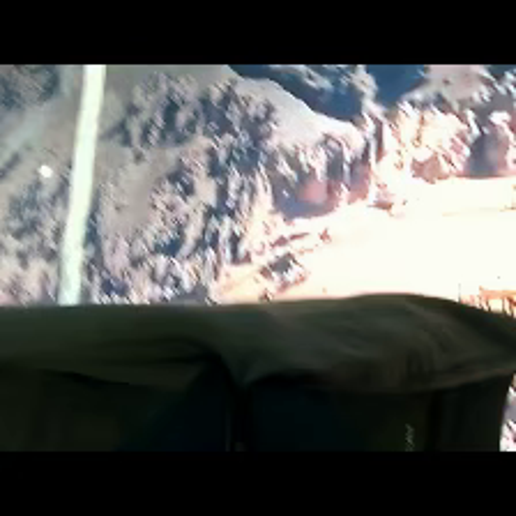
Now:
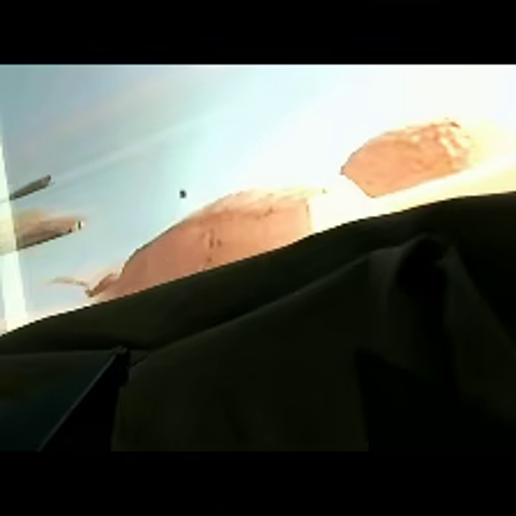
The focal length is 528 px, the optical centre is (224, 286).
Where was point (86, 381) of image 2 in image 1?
on the gripper
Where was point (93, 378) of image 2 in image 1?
on the gripper
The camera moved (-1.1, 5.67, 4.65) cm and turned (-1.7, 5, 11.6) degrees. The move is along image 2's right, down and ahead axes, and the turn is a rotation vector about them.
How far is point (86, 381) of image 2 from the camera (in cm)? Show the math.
In image 1: it moves with the camera, so can't triangulate
Estimated depth ~ 13.7 cm
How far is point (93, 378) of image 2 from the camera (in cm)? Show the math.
In image 1: it moves with the camera, so can't triangulate
Estimated depth ~ 13.9 cm
